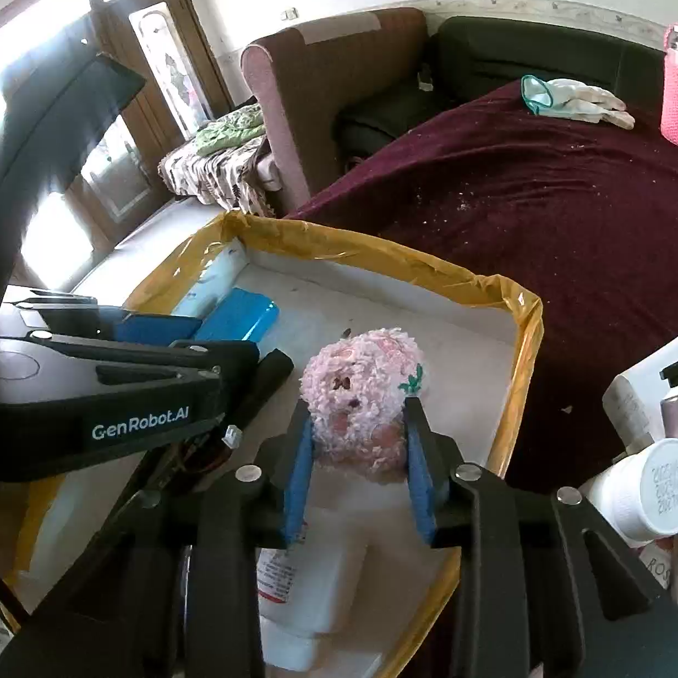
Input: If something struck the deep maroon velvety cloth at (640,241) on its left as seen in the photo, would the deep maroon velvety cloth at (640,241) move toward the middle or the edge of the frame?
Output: The edge.
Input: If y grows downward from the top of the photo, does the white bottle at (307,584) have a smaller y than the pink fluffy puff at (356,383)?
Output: No.
